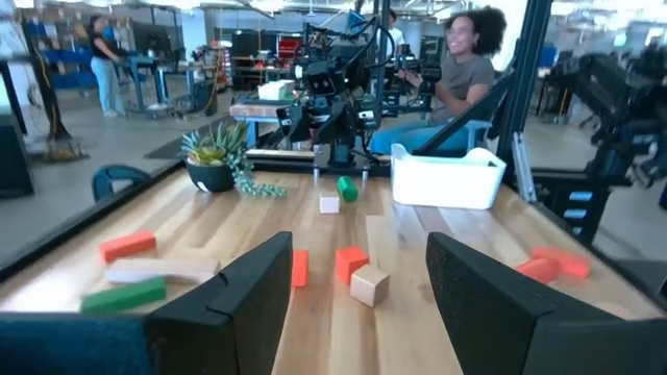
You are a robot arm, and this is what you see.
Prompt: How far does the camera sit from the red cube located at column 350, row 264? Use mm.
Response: The depth is 387 mm.

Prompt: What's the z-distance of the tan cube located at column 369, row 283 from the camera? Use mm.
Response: Depth: 355 mm.

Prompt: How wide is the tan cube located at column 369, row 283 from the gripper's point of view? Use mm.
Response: Around 44 mm, I'd say.

